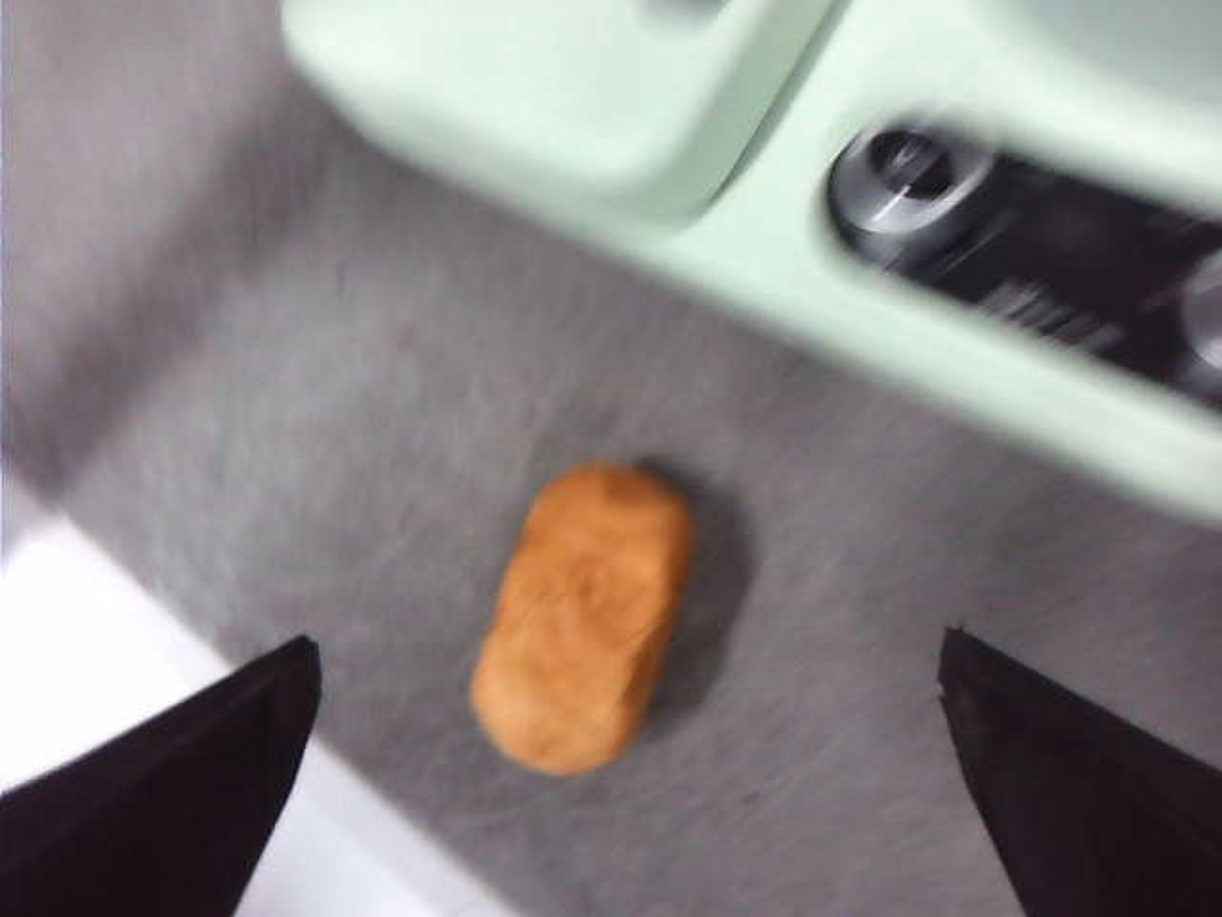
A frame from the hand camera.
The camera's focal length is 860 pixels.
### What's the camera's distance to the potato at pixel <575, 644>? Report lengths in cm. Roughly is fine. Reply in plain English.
Along the camera's viewing axis, the potato at pixel <575, 644> is 24 centimeters out.

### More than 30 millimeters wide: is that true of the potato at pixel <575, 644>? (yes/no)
Yes.

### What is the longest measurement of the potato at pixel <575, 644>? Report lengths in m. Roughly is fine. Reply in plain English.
In the real world, the longest dimension of the potato at pixel <575, 644> is about 0.09 meters.

